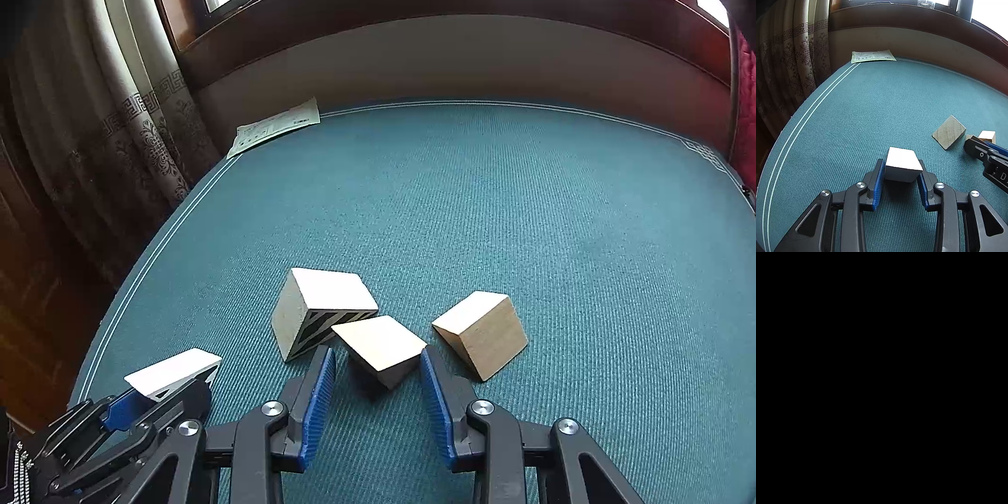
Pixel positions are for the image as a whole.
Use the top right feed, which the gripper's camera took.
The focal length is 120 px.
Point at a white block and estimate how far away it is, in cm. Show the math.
Pixel: (903, 165)
Edge pixels: (885, 162), (922, 168)
Size in the image = √((922 - 885)² + (168 - 162)²) = 37 px
Actual size ≈ 3.1 cm
Distance from the camera = focal length × actual size / size in the image = 120 × 3.1 / 37 = 10.1 cm
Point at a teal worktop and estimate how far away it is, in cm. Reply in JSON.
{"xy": [864, 108], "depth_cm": 18.4}
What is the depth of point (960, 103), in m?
0.235
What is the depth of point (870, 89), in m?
0.221
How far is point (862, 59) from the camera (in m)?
0.319
